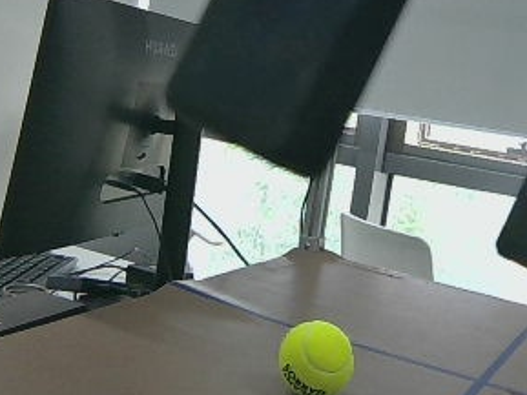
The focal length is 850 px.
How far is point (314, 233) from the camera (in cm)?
138.7
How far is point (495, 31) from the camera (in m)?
2.378
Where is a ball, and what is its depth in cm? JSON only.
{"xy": [314, 350], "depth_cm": 75.1}
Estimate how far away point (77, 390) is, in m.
0.707
